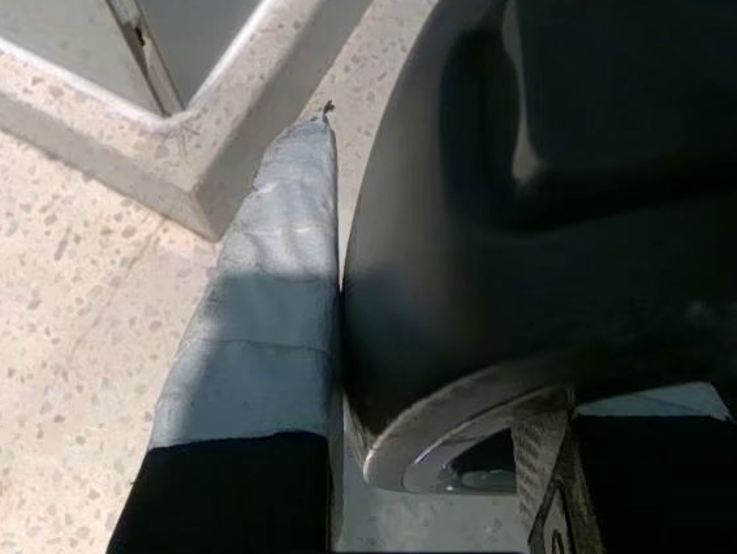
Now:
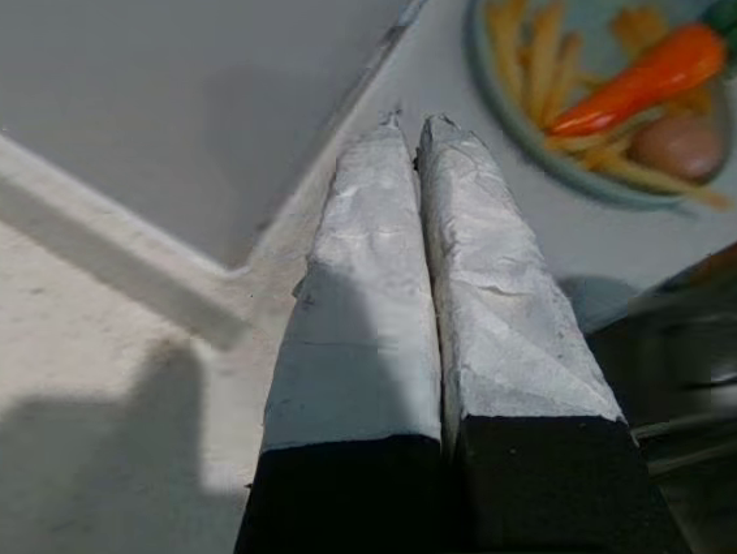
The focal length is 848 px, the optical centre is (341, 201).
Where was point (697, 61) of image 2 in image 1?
out of view
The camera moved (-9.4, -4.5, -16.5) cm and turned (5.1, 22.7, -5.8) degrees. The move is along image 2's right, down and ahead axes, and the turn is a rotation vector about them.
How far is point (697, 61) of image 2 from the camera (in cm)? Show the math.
Same point in image 1: out of view, so can't triangulate
Depth: about 56.3 cm
